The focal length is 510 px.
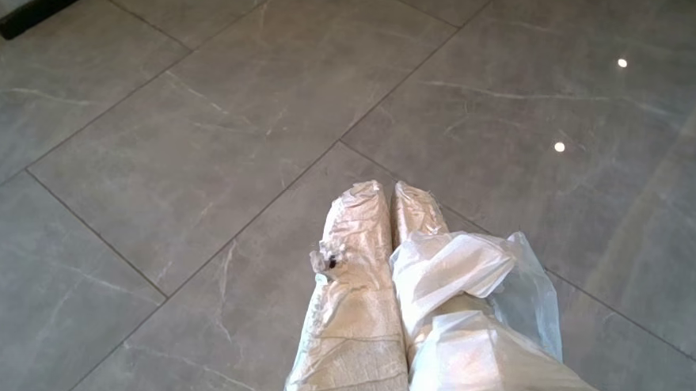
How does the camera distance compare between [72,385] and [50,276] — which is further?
[50,276]

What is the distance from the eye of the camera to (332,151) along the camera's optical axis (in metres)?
0.953

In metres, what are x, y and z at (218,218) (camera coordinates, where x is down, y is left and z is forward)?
(0.041, 0.221, 0.868)

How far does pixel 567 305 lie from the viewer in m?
0.770

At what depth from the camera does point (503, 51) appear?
3.652 feet

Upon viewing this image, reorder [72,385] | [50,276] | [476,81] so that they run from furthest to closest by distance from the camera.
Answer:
[476,81]
[50,276]
[72,385]

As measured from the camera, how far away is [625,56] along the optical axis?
1100 millimetres

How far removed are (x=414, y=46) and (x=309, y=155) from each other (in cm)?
37.0

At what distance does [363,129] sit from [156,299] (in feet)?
1.572

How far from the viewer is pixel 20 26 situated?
1.170m

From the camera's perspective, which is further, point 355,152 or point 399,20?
point 399,20

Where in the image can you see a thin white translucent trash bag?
(477,353)

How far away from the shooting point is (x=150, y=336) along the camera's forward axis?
746mm

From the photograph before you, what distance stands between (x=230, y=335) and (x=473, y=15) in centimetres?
88.3

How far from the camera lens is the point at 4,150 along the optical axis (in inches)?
38.19

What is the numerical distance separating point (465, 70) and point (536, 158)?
25.6cm

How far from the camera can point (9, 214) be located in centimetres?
88.2

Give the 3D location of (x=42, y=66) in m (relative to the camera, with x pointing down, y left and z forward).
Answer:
(-0.276, 0.659, 1.107)
